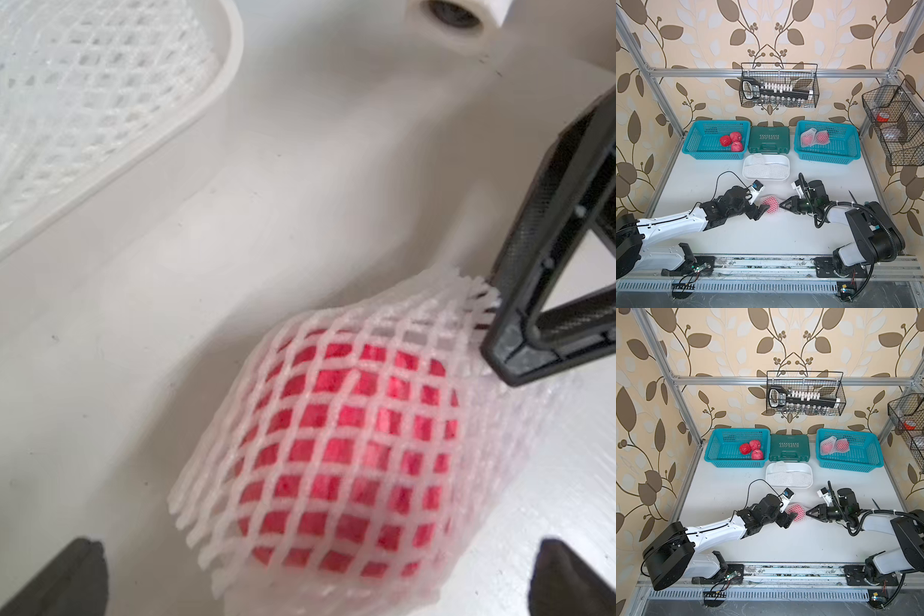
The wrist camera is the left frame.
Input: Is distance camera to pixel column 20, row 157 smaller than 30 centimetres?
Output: Yes.
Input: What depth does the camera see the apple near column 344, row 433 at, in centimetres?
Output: 13.9 centimetres.
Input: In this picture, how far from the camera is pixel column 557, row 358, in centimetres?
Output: 14.6 centimetres.
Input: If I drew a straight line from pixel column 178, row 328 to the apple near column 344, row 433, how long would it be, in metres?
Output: 0.105 metres.
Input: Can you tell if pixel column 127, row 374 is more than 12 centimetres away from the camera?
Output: Yes.
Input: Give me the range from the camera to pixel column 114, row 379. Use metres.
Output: 0.209 metres.
